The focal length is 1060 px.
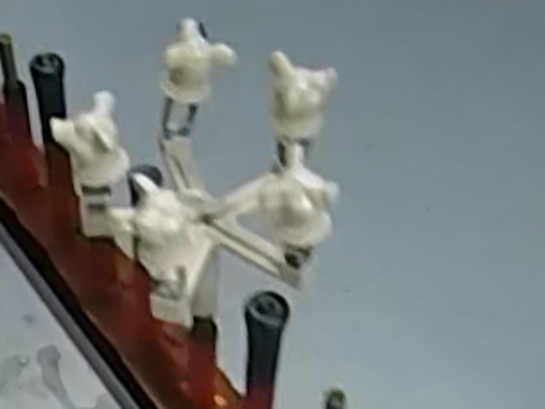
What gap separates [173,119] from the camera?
0.513m

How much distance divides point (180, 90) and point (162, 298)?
0.098 metres

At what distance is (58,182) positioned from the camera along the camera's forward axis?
0.725m

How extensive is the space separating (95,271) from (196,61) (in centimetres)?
24.2

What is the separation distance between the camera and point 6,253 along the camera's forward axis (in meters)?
0.705

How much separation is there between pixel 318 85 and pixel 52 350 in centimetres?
29.0

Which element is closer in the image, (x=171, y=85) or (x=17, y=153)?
(x=171, y=85)

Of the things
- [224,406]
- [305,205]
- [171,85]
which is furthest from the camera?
[224,406]

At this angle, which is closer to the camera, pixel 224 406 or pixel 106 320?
pixel 224 406

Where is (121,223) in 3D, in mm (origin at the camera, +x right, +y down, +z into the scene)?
(-71, 9, 490)

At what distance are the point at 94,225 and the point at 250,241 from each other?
73 mm

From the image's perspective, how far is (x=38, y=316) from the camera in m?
0.674

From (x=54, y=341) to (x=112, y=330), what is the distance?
0.122 feet

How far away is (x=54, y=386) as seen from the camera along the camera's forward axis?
0.644m

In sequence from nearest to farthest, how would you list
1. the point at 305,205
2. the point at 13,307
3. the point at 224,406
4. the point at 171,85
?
1. the point at 305,205
2. the point at 171,85
3. the point at 224,406
4. the point at 13,307

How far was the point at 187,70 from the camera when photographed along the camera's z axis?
18.77 inches

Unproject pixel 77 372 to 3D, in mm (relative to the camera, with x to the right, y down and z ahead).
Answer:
(-121, 104, 653)

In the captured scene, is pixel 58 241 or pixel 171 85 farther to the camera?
pixel 58 241

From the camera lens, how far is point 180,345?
634 millimetres

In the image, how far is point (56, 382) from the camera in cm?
64.6

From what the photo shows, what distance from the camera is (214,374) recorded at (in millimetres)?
611

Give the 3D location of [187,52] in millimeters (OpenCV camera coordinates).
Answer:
(-38, -68, 472)
